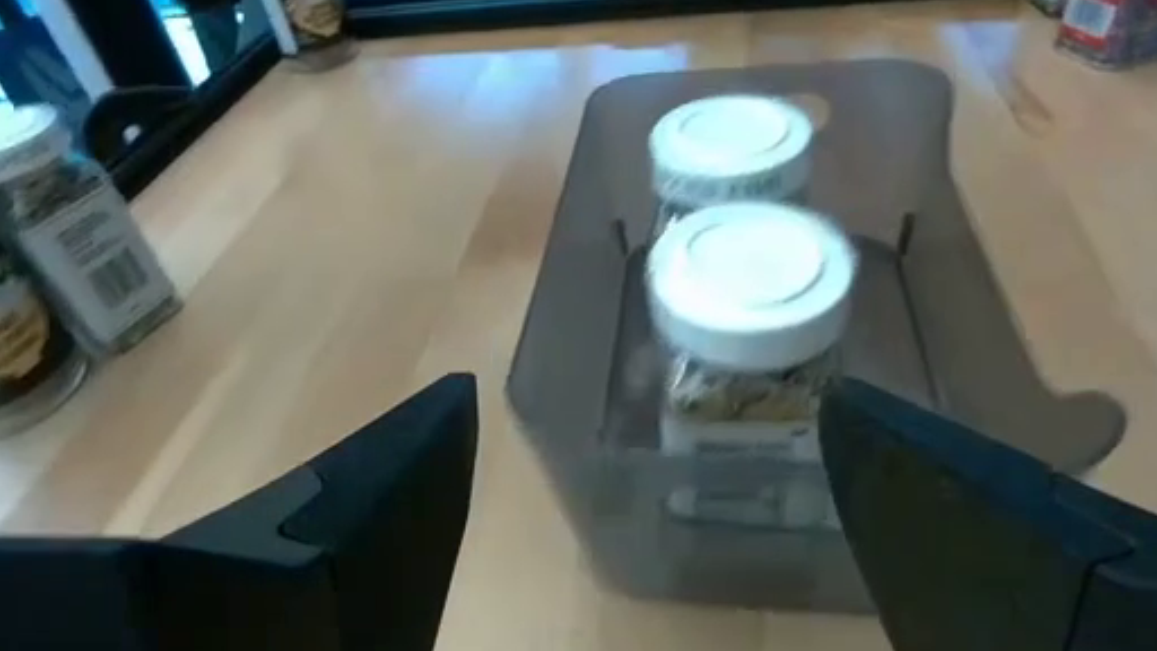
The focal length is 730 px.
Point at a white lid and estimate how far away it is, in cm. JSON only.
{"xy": [753, 261], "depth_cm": 16.3}
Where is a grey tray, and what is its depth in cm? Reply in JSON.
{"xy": [934, 346], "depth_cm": 27.4}
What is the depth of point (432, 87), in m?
0.528
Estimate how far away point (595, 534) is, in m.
0.200
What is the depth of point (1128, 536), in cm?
6.0
